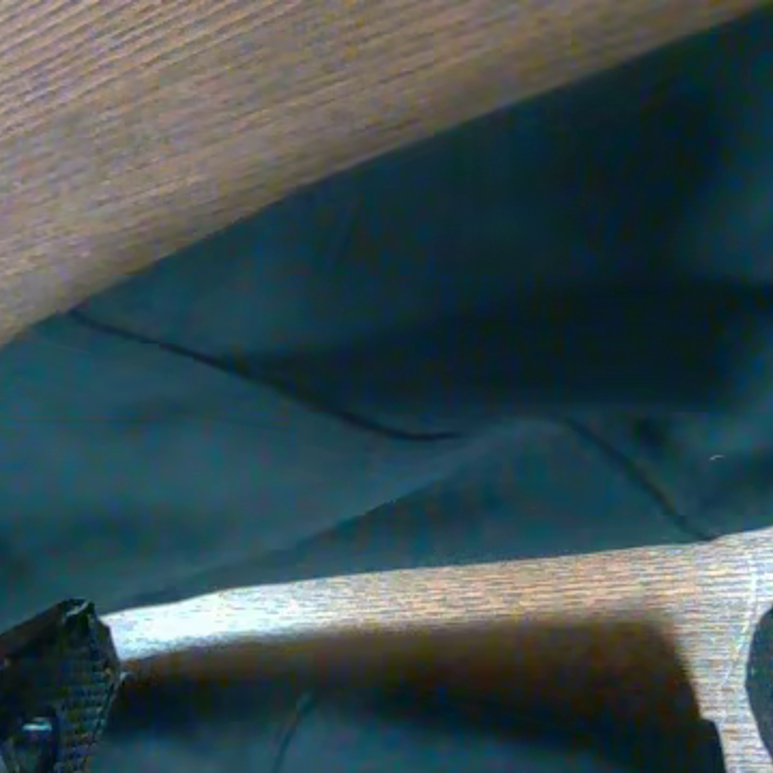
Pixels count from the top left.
left shift needed to align gripper with the dark garment at column 703, row 308?
=> no
How far ahead of the fingertips is the dark garment at column 703, row 308, measured along the gripper's pointing direction (centimeters)? Round it.
=> 6
How much do I need to move up or down, in my own frame, to center the gripper on the dark garment at column 703, row 308 (centimeters)? Round it.
=> 3 up
